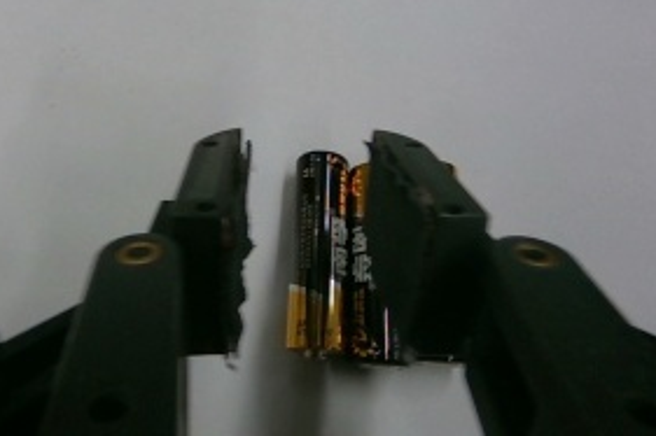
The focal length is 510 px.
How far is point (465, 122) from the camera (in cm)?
15.2
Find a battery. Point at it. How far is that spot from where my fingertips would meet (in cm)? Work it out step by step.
Where the fingertips would meet: at (302, 190), depth ≈ 11.4 cm
Battery: at (316, 311), depth ≈ 11.5 cm
Ahead = object depth - fingertip depth = 11.5 - 11.4 = 0.1 cm
Right of the fingertips ≈ 0.3 cm
Down from the fingertips ≈ 2.8 cm
Total distance = √(ahead² + right² + down²) = √(0.1² + 0.3² + 2.8²) = 2.8 cm
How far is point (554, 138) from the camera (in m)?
0.15
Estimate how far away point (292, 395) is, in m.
0.12
